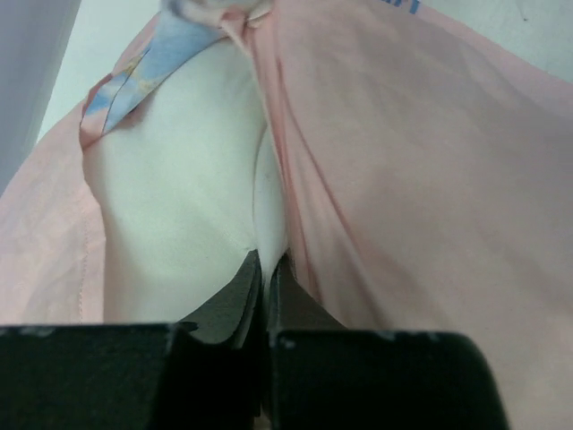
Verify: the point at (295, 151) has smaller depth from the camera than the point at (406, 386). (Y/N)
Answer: N.
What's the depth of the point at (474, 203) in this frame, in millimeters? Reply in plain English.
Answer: Looks like 199 millimetres.
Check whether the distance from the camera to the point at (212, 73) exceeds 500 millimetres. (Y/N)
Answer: N.
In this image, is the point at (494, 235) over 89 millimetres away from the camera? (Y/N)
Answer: Y.
